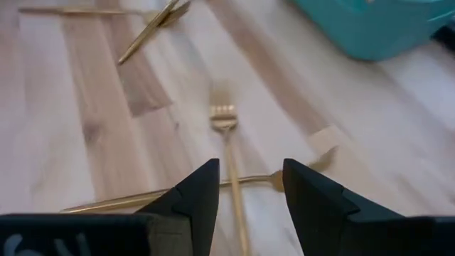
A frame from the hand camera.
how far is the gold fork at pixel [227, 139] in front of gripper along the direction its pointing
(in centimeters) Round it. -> That'd be 9 cm.
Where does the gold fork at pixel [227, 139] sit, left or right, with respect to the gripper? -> The gold fork at pixel [227, 139]? left.
